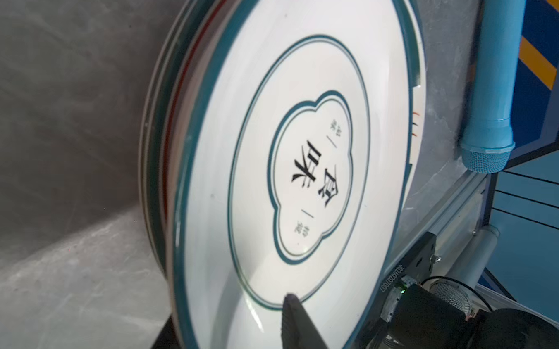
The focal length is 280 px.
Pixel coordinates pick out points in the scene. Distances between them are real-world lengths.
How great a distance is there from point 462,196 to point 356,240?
35.2cm

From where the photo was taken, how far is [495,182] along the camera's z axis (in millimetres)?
537

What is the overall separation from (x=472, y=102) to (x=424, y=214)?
137 millimetres

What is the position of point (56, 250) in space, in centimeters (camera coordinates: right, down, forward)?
(-8.8, 2.8, 9.9)

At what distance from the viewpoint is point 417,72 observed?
186mm

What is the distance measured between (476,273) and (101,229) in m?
0.535

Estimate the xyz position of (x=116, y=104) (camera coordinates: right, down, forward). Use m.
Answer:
(-0.065, -0.026, 0.100)

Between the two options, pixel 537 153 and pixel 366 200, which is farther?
pixel 537 153

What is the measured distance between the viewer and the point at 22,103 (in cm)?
8.0

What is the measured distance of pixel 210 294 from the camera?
87 millimetres

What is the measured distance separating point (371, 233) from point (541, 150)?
0.427 m

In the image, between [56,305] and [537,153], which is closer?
[56,305]

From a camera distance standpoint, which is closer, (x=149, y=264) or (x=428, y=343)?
(x=149, y=264)

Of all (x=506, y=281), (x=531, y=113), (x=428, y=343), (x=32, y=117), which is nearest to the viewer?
(x=32, y=117)

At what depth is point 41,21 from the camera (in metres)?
0.077

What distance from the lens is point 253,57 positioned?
0.278 ft

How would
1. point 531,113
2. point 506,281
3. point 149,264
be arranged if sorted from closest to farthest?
point 149,264 < point 531,113 < point 506,281

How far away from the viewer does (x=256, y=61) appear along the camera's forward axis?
0.087 m

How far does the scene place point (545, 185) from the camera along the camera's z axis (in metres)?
0.492

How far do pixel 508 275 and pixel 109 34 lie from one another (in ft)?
2.405

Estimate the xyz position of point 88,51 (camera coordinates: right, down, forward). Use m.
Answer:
(-0.069, -0.042, 0.088)

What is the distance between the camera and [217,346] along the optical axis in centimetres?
9.3

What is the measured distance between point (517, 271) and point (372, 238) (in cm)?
53.9
